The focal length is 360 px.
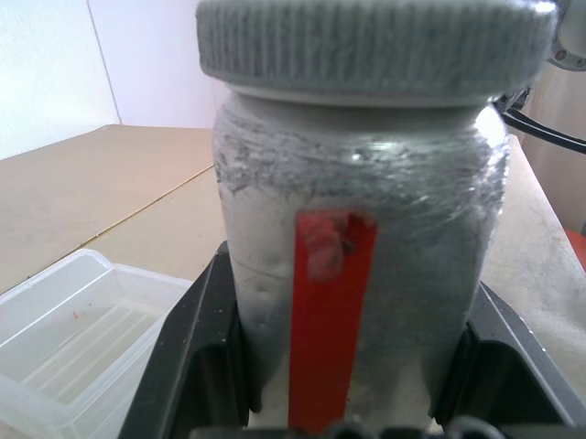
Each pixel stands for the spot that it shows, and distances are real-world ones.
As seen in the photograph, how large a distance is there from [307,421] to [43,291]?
209 millimetres

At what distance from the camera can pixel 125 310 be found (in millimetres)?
239

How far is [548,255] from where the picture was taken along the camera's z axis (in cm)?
26.4

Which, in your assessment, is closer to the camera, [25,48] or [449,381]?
[449,381]

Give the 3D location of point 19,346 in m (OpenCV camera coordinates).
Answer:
(-0.154, 0.070, 0.197)

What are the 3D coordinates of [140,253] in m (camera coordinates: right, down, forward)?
(-0.133, 0.029, 0.307)

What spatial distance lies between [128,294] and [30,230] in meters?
0.196

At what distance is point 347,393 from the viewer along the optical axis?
0.200 feet

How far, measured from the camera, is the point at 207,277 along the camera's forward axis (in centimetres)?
7.3

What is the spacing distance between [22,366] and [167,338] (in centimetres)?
19.8

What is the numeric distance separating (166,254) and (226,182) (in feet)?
0.868

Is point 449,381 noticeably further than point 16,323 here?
No

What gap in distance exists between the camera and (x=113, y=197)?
42.6cm

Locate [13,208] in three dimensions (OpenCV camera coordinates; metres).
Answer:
(-0.330, -0.014, 0.413)

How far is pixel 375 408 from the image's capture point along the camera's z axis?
63 millimetres

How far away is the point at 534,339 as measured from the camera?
0.202ft

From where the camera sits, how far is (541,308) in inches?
8.55

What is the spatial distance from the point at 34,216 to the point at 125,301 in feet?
0.757

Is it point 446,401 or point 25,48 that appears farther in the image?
point 25,48

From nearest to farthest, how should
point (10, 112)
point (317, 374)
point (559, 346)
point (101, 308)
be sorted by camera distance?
point (317, 374) < point (559, 346) < point (101, 308) < point (10, 112)

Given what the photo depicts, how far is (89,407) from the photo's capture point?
5.26 inches

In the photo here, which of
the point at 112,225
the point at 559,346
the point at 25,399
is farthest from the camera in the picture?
the point at 112,225
